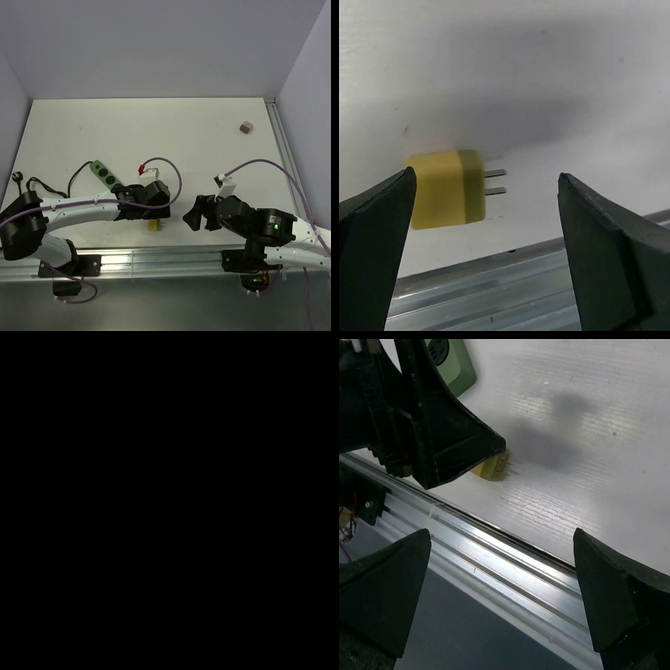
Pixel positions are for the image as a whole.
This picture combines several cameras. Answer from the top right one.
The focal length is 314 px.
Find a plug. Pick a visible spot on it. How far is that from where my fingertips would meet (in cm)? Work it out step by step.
Where the fingertips would meet: pixel (486, 178), depth ≈ 14.9 cm
Plug: pixel (446, 188), depth ≈ 17.6 cm
Ahead = object depth − fingertip depth = 17.6 − 14.9 = 2.7 cm
Right of the fingertips ≈ -2.3 cm
Down from the fingertips ≈ 0.9 cm
Total distance = √(ahead² + right² + down²) = √(2.7² + (-2.3)² + 0.9²) = 3.7 cm
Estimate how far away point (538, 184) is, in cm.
22.6
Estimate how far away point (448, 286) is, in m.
0.24
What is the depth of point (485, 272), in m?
0.24
